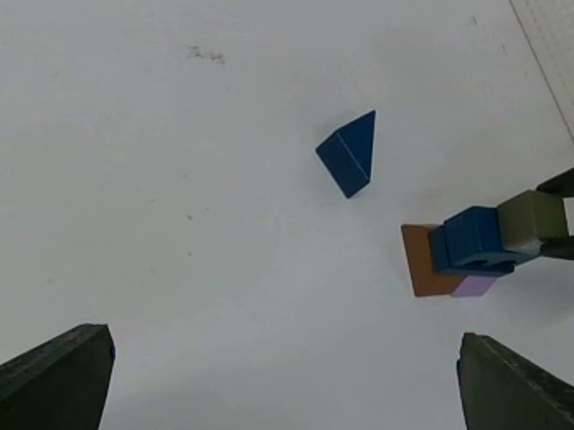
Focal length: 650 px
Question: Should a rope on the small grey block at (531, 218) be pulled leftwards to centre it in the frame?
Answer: yes

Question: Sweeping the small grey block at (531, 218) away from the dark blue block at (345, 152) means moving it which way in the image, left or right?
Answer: right

